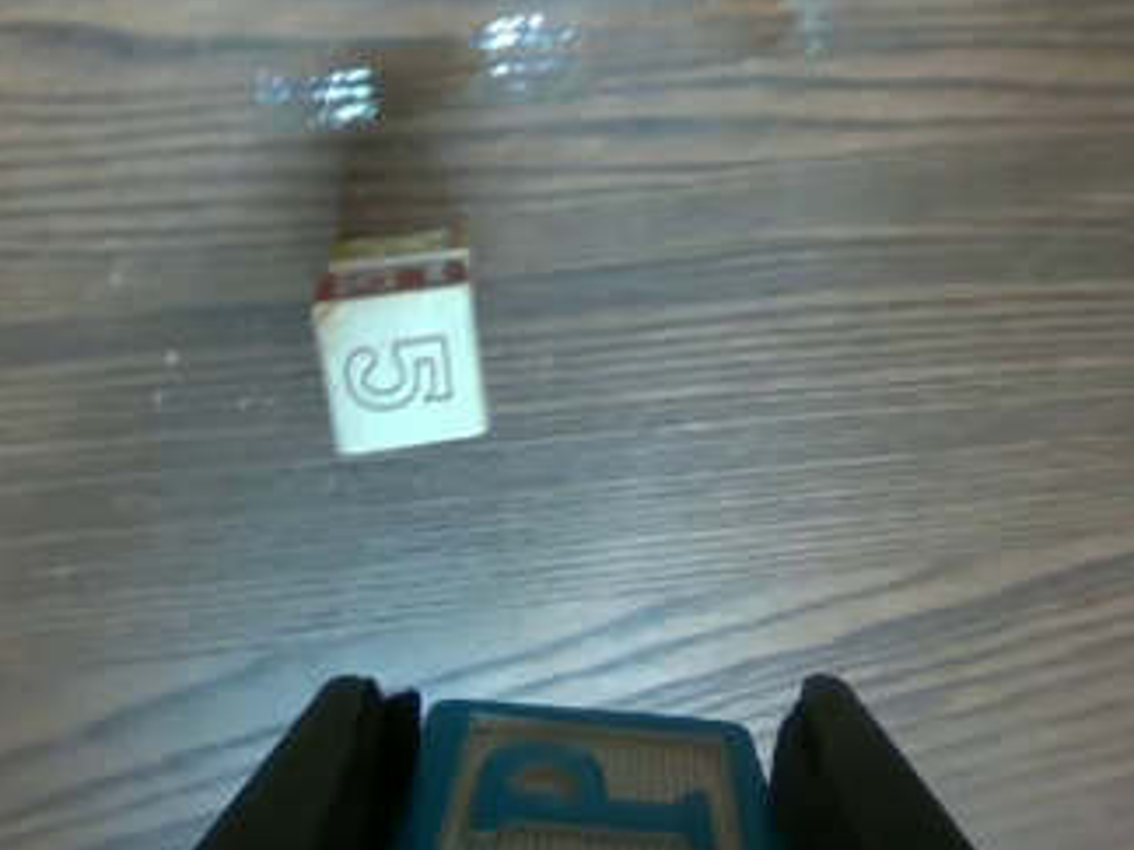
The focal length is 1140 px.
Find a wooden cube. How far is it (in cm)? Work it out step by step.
Position in the image: (393, 309)
Endpoints: (321, 352), (474, 334)
Size in the image = sqrt((474 - 321)^2 + (352 - 334)^2) = 154 px
True size: about 2.9 cm
Depth = focal length * true size / size in the image = 1140 * 2.9 / 154 = 21.5 cm
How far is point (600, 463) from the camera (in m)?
0.289
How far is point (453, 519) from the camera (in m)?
0.289
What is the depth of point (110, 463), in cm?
27.5
